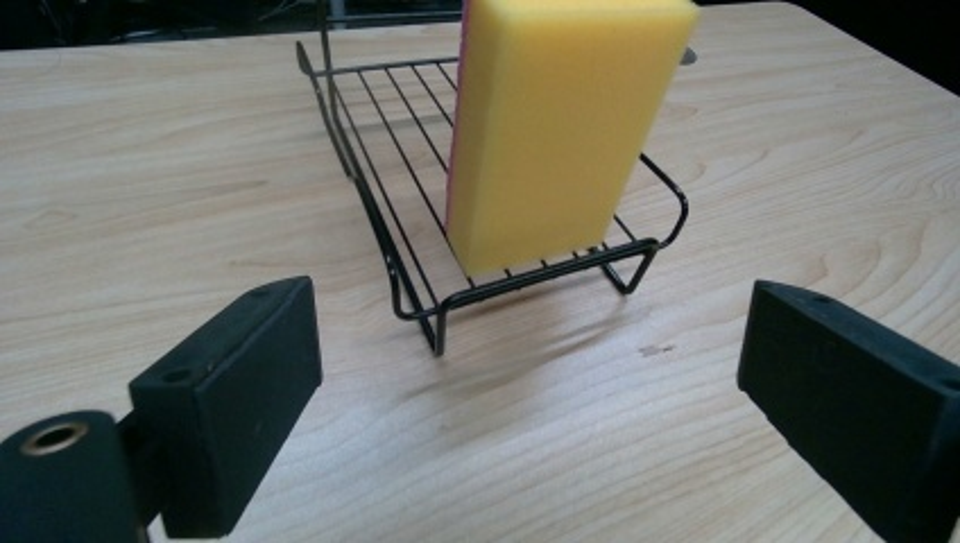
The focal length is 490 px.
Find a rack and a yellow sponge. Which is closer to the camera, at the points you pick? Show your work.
Rack: at (386, 102), depth ~ 34.8 cm
Yellow sponge: at (569, 62), depth ~ 14.8 cm
Depths: 14.8 < 34.8
Closer: yellow sponge
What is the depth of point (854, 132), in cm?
40.4
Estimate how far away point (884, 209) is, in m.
0.340
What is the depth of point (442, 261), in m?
0.262
